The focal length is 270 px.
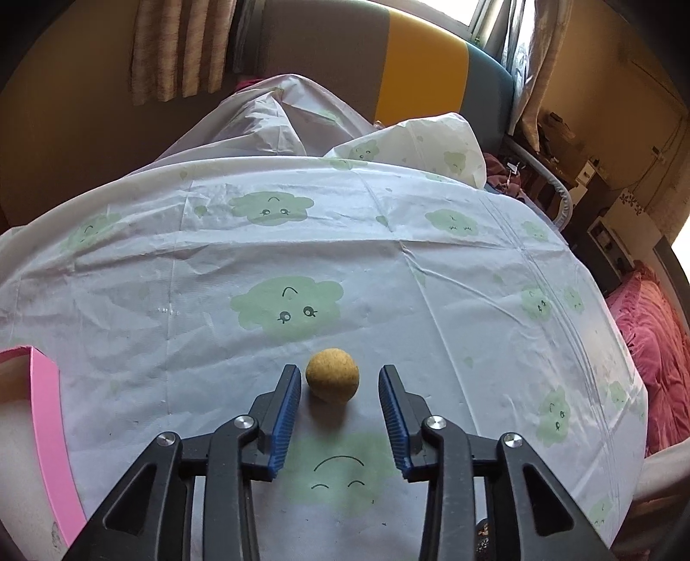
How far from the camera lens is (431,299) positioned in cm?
18.3

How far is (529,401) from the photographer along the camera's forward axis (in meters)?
0.152

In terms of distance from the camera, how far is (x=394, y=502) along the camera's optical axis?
0.104 meters

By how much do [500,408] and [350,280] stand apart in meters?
0.136

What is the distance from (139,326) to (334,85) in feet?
2.681

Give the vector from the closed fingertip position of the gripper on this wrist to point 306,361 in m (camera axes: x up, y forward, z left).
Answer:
(0.003, 0.009, 0.017)

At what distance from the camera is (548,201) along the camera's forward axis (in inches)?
41.23

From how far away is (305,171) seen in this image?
241mm

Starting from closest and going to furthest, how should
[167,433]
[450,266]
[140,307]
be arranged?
[167,433] < [140,307] < [450,266]

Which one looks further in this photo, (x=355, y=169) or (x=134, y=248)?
(x=355, y=169)

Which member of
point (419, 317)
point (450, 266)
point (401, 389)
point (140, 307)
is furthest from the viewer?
point (450, 266)

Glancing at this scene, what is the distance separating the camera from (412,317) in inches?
6.72

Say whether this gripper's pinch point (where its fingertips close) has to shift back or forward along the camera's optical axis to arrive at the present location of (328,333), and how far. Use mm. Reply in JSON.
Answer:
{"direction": "forward", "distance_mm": 21}

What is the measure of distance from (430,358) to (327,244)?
10.6 cm

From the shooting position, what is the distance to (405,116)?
2.429 feet

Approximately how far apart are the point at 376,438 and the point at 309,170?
0.794 ft

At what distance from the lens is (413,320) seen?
16.9 cm

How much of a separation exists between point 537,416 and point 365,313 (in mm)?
157

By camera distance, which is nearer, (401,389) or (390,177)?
(401,389)

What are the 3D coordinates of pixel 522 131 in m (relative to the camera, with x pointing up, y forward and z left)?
(0.841, 0.875, -0.910)

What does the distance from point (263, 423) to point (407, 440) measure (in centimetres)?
4.6

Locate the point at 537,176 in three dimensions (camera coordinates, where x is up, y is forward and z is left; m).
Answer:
(0.644, 0.968, -1.016)

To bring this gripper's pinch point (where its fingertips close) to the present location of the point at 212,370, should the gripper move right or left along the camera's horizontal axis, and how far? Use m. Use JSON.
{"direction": "left", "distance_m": 0.066}

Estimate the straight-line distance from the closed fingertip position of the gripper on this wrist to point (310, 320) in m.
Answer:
0.036

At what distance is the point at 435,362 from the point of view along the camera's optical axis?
0.511ft

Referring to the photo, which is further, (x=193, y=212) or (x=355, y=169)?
(x=355, y=169)

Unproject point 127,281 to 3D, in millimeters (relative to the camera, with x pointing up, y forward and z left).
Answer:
(13, 134, 140)
